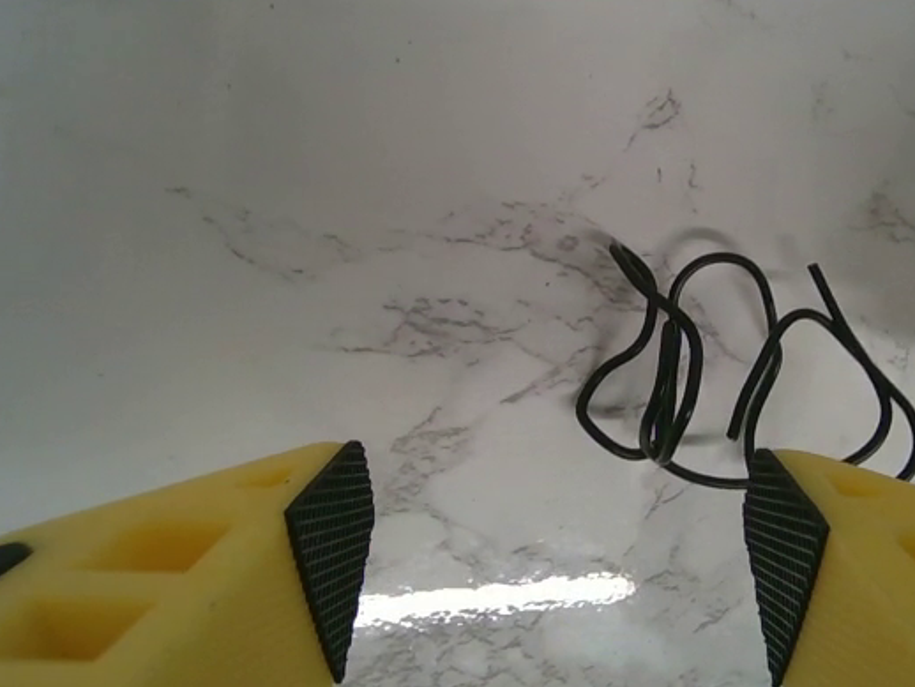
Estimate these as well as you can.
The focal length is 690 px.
- Moving forward 20 centimeters along where it's aimed, does the hand stay short of the black coil near (668, 412)? (yes/no)
- no
- Does the black coil near (668, 412) lie left or right of the jaws?
- right
